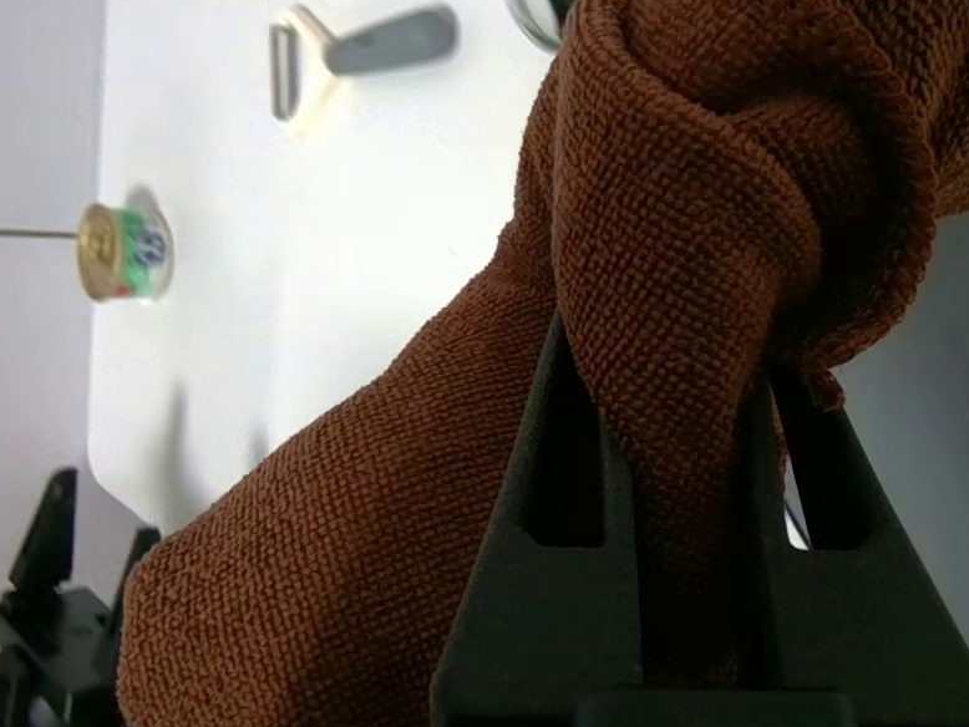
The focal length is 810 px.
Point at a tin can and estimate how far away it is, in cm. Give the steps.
Pixel: (125, 239)
Edge pixels: (125, 207), (125, 298)
Apparent span = 298 - 207 = 91 px
Actual span ≈ 7.1 cm
Depth = focal length × actual span / apparent span = 810 × 7.1 / 91 = 63.2 cm
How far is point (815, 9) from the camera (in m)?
0.096
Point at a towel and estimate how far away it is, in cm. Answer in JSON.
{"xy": [806, 92], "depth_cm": 10.0}
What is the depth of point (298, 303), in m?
0.483
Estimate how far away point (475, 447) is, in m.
0.118
